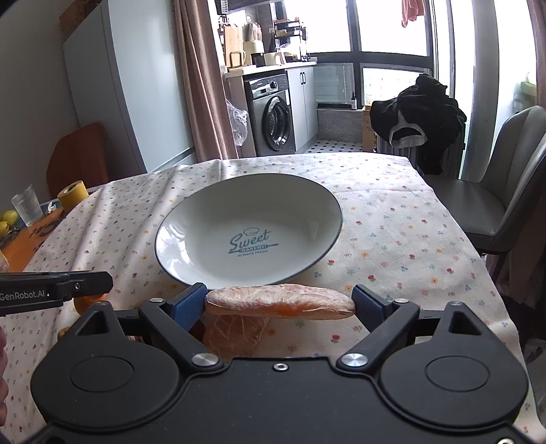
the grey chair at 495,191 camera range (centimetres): 75.8
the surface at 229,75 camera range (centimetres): 129.9
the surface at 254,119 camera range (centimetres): 152.5
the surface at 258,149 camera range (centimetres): 164.4
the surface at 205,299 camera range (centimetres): 12.3
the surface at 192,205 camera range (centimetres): 30.6
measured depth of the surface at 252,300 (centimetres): 12.1
